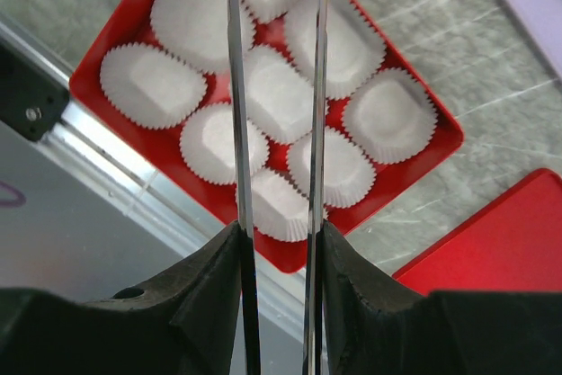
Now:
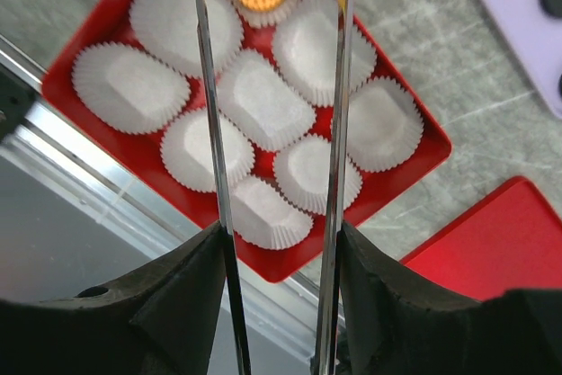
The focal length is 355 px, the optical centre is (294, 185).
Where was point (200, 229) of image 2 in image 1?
[220, 224]
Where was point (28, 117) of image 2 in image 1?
[64, 116]
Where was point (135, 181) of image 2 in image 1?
[157, 174]
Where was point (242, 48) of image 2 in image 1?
[255, 44]
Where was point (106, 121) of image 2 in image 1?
[129, 117]
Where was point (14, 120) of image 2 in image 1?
[51, 118]
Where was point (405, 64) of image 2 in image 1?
[417, 54]
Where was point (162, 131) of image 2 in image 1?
[180, 126]
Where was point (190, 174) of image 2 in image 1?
[208, 168]
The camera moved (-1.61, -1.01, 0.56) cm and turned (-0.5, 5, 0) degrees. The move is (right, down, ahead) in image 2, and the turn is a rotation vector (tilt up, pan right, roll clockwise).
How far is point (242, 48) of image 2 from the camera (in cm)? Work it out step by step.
In image 1: (255, 44)
Lens distortion: small
Corrected for the turn = (255, 44) rotated by (0.5, -5, 0) degrees = (223, 38)
Disparity in x = 223 − 242 = -19 px
Pixels from centre = 223 − 294 = -71 px
Depth = (focal length × move right − pixels from centre × move ahead) ÷ disparity = (355 × (-1.61) − (-71) × 0.56) ÷ (-19) = (-571.55 − (-39.76)) ÷ (-19) = -531.79 ÷ (-19) = 28.0 cm
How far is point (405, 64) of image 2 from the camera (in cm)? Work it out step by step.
In image 1: (417, 54)
Lens distortion: small
Corrected for the turn = (417, 54) rotated by (0.5, -5, 0) degrees = (384, 54)
Disparity in x = 384 − 405 = -21 px
Pixels from centre = 384 − 294 = 90 px
Depth = (focal length × move right − pixels from centre × move ahead) ÷ disparity = (355 × (-1.61) − 90 × 0.56) ÷ (-21) = (-571.55 − 50.4) ÷ (-21) = -621.95 ÷ (-21) = 29.6 cm
